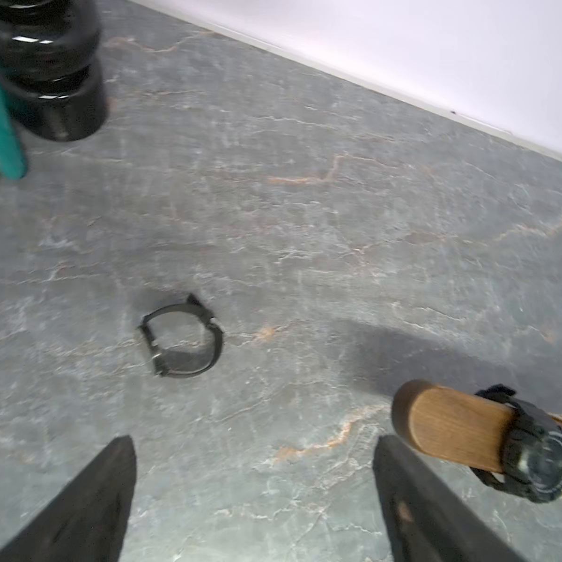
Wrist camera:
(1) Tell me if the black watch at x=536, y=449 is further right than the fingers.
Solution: yes
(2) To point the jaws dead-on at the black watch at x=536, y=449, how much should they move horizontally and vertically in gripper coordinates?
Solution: Shift 0.209 metres right and 0.120 metres down.
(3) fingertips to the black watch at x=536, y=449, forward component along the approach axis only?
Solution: Looks like 0.088 metres.
